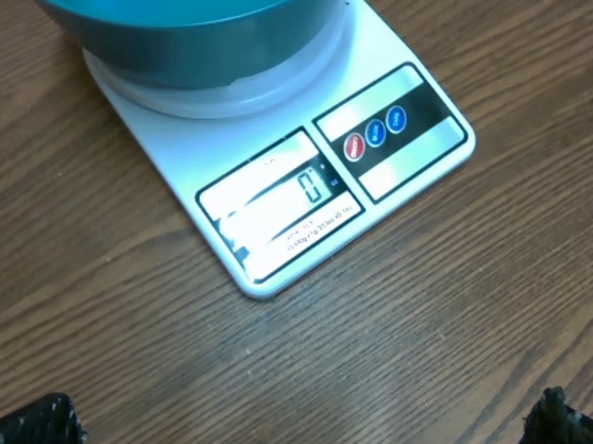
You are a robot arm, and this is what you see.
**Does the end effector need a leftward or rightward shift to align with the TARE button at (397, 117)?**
right

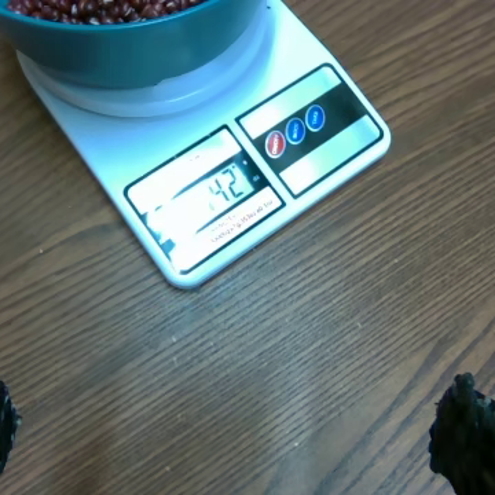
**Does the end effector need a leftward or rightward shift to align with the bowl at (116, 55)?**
left

